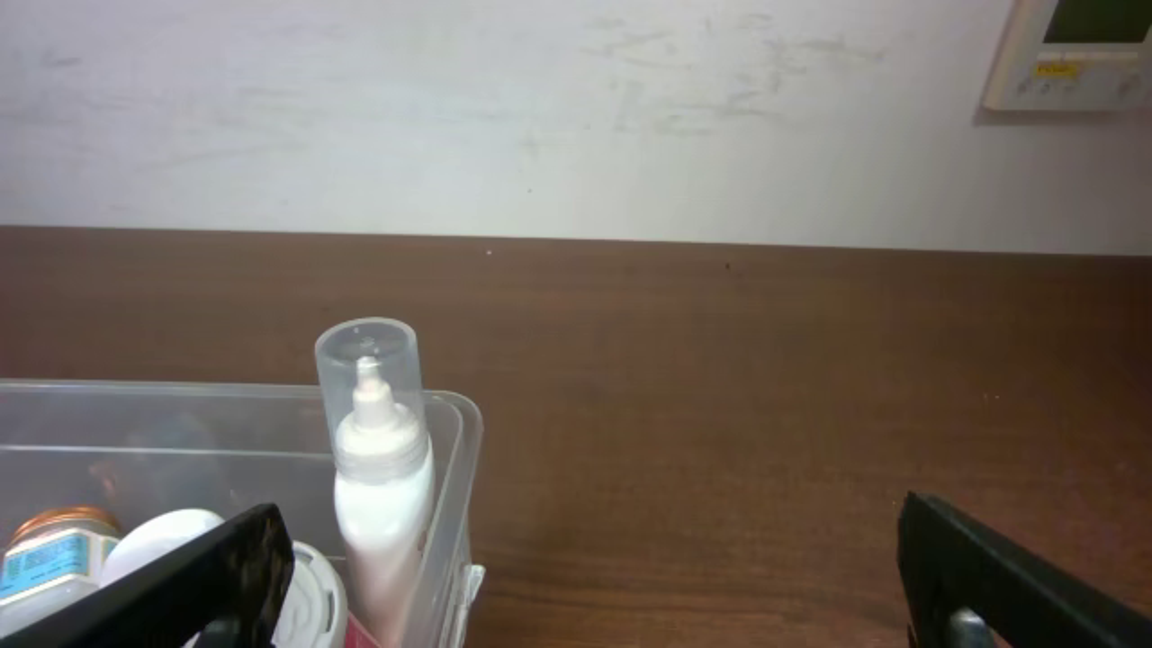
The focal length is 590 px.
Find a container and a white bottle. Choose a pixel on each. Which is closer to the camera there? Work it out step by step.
Container: at (150, 449), depth ~ 25.1 cm
White bottle: at (386, 477), depth ~ 18.5 cm
Comparison: 18.5 < 25.1
Closer to the camera: white bottle
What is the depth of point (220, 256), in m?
0.588
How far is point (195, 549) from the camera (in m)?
0.073
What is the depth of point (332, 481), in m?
0.254
